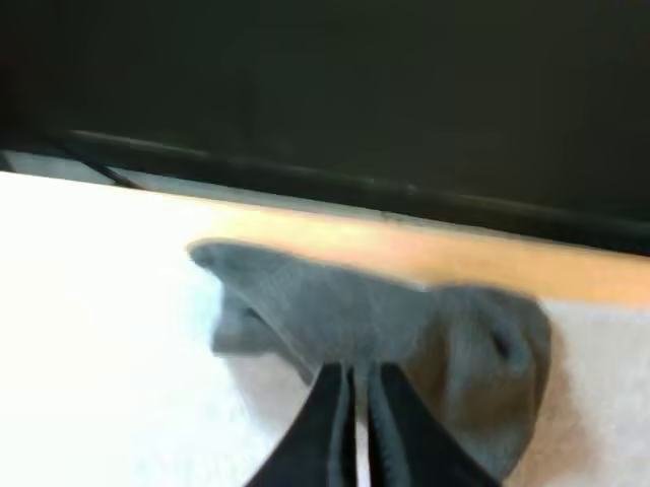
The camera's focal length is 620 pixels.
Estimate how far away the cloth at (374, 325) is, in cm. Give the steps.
Actual span ~ 23.3 cm
Edges: (196, 245), (540, 400)
Span in pixels = sqrt((540 - 196)**2 + (400 - 245)**2) = 377 px
Depth = focal length * actual span / span in pixels = 620 * 23.3 / 377 = 38.3 cm
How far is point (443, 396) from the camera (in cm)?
35.9
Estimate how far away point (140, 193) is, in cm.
42.9
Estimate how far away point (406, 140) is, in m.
0.564
